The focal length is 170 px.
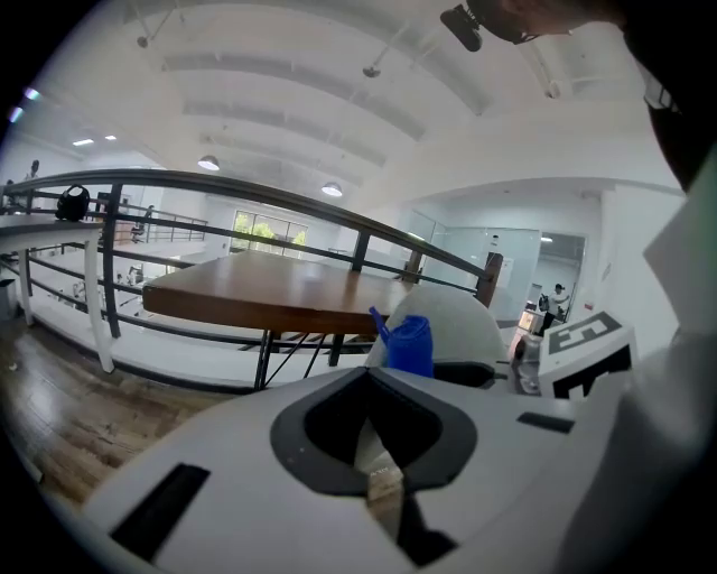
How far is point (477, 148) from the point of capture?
70.32 inches

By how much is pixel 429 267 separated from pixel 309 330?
16.132 ft

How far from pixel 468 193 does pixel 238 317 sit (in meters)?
2.994

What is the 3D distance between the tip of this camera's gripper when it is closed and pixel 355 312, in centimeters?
9.0

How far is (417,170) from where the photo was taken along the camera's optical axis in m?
2.982

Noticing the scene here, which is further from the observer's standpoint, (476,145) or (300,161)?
(300,161)

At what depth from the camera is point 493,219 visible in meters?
3.258

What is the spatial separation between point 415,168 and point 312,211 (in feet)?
11.091

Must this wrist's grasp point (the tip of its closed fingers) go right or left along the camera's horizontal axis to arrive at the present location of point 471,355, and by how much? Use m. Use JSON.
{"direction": "right", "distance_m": 0.156}

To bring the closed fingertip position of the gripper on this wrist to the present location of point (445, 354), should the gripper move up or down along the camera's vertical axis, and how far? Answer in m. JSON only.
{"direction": "down", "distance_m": 0.042}

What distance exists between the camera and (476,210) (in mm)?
3595

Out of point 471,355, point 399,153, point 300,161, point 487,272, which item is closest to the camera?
point 471,355

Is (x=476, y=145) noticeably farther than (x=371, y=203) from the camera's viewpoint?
No

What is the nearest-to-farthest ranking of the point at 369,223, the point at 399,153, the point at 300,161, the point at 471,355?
the point at 471,355, the point at 369,223, the point at 399,153, the point at 300,161

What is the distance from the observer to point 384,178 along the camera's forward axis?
4088mm

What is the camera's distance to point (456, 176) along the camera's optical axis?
213.8 cm

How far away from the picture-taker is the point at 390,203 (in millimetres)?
3706

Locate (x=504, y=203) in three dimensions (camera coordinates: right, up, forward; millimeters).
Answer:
(3213, 1857, 2945)

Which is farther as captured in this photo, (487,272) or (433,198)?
(433,198)

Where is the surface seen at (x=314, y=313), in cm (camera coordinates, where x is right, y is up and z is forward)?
(-5.0, -2.9, 17.2)

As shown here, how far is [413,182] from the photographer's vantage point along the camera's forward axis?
303.6 centimetres

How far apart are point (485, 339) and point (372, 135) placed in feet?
15.338

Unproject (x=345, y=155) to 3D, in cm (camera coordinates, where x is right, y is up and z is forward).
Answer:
(-47.1, 364.2, 404.8)

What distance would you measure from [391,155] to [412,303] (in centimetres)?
505.1

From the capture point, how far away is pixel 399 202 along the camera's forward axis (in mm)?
3425

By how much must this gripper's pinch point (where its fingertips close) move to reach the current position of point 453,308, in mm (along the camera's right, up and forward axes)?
(126, 19, 123)

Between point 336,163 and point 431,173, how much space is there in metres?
3.214
